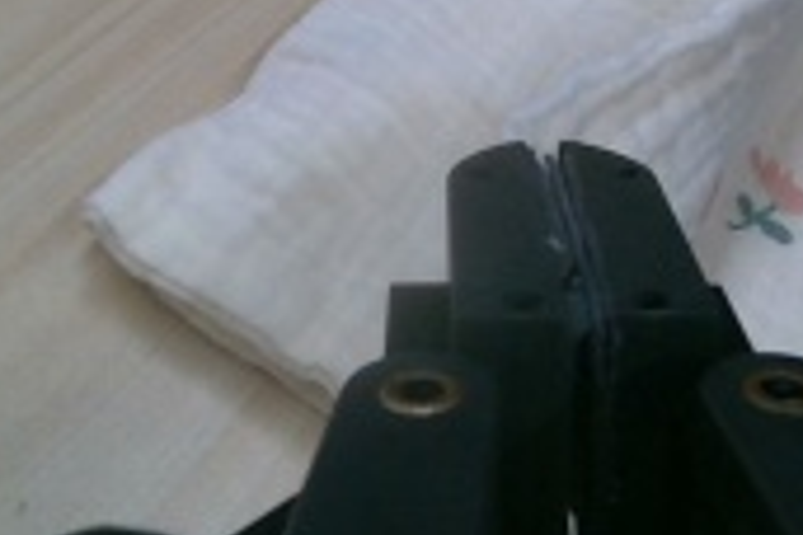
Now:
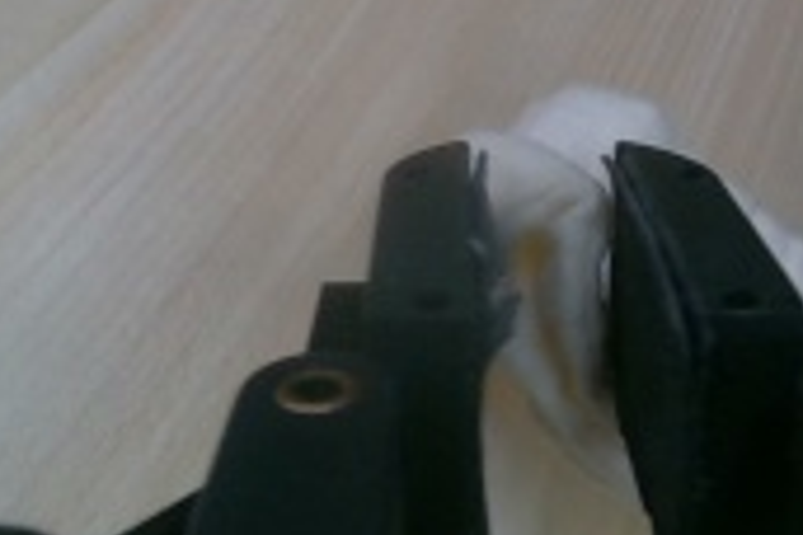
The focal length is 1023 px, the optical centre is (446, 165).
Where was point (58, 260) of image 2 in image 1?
out of view
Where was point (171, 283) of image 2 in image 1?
out of view
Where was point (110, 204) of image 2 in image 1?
out of view
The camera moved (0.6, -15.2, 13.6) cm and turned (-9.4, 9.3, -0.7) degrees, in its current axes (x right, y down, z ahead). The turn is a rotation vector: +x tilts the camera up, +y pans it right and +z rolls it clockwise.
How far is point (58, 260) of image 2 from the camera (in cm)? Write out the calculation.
In image 1: out of view, so can't triangulate
Depth by eye ≈ 13.0 cm
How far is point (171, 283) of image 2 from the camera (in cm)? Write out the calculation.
In image 1: out of view, so can't triangulate
Depth by eye ≈ 13.4 cm
